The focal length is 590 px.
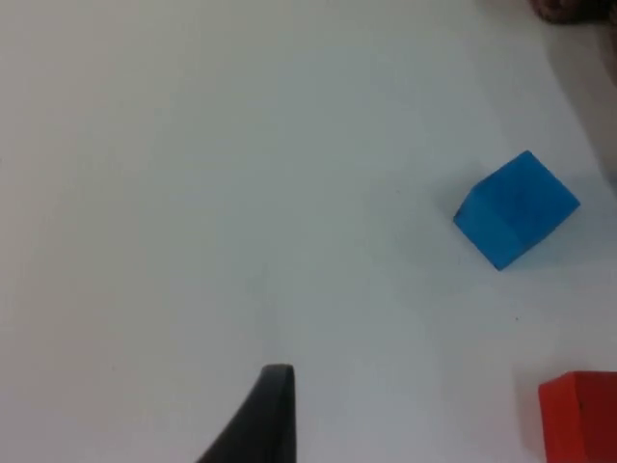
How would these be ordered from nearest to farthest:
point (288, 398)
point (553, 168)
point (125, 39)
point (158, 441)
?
point (288, 398)
point (158, 441)
point (553, 168)
point (125, 39)

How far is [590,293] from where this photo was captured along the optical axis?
1.336 ft

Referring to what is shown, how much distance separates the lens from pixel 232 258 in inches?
15.98

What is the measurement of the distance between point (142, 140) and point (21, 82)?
108 mm

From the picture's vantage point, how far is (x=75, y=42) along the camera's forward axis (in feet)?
1.57

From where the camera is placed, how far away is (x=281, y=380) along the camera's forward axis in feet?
0.34

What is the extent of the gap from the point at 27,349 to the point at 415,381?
244 mm

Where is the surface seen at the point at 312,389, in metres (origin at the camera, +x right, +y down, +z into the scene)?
(0.000, 0.092, 0.372)

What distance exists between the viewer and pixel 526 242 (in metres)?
0.37

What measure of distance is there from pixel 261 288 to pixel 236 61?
0.645ft

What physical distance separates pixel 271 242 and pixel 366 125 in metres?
0.12

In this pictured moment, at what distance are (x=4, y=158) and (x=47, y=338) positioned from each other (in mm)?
142

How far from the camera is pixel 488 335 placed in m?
0.39

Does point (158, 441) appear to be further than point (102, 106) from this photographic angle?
No

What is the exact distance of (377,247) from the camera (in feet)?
1.36

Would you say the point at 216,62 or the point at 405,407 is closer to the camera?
the point at 405,407

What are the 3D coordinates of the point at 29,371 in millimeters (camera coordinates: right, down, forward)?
(-174, 80, 367)

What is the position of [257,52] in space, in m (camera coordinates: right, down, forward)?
(-0.044, -0.154, 0.483)

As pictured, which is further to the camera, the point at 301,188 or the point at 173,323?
the point at 301,188

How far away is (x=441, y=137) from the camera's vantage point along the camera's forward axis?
17.96 inches

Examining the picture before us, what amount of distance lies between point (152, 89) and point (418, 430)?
0.32 meters

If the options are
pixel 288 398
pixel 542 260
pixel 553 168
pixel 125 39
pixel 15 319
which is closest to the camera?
pixel 288 398

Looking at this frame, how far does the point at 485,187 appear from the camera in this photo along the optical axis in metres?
0.38
